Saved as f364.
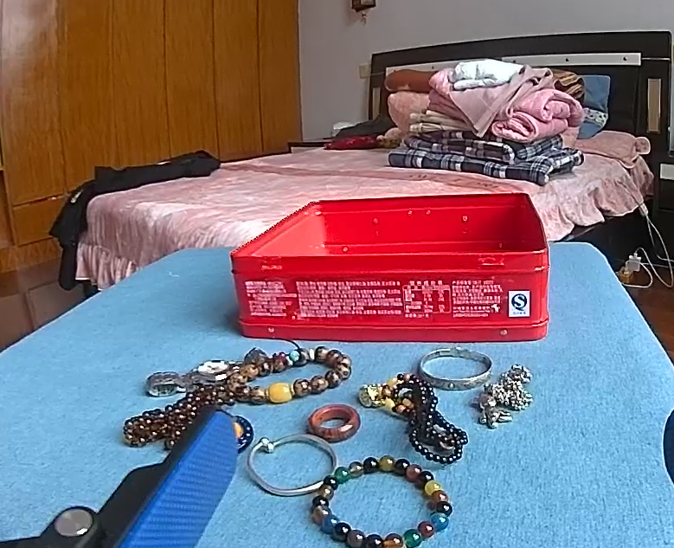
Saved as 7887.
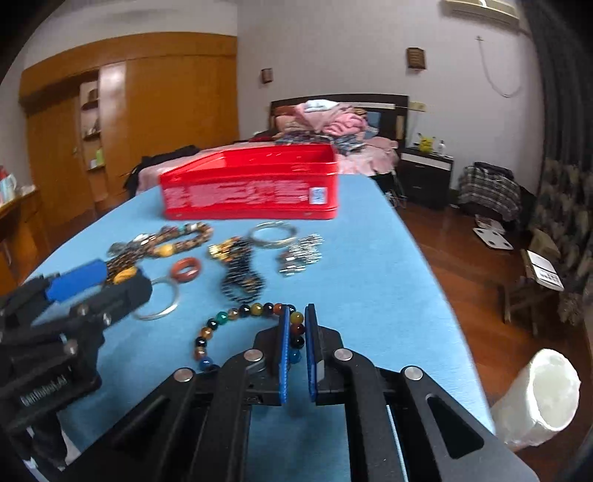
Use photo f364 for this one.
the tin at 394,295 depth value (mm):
385
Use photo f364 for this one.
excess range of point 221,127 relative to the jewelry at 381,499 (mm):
3475
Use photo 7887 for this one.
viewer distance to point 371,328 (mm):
129
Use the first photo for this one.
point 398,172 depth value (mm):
1669
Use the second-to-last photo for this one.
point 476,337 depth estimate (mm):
378
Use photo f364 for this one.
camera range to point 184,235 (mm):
1182
